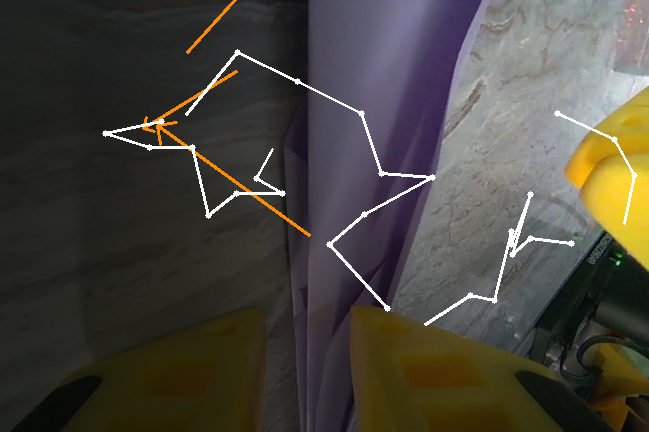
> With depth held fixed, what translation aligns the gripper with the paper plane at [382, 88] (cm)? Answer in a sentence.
You point straight at the paper plane at [382, 88] after moving 1.6 cm to the right and 4.7 cm up.
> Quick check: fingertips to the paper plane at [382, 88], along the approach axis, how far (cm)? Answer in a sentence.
The along-axis distance from the fingertips to the paper plane at [382, 88] works out to 2.1 cm.
